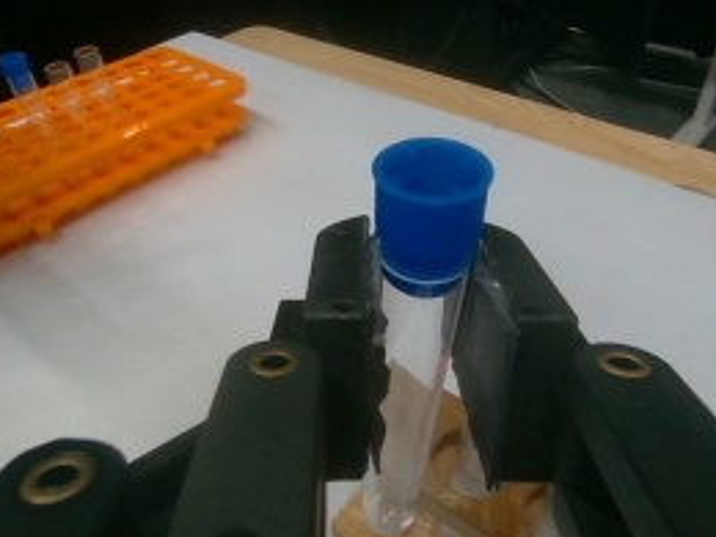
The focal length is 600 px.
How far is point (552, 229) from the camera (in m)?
0.387
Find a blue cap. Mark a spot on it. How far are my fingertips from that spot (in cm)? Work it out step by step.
Where the fingertips would meet: at (401, 284), depth ≈ 11.2 cm
Blue cap: at (430, 172), depth ≈ 7.4 cm
Ahead = object depth - fingertip depth = 7.4 - 11.2 = -3.8 cm
Right of the fingertips ≈ 0.1 cm
Down from the fingertips ≈ -1.7 cm
Total distance = √(ahead² + right² + down²) = √((-3.8)² + 0.1² + (-1.7)²) = 4.2 cm
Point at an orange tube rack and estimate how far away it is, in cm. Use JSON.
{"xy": [1, 177], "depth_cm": 38.1}
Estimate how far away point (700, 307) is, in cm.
33.1
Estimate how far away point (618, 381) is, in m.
0.066
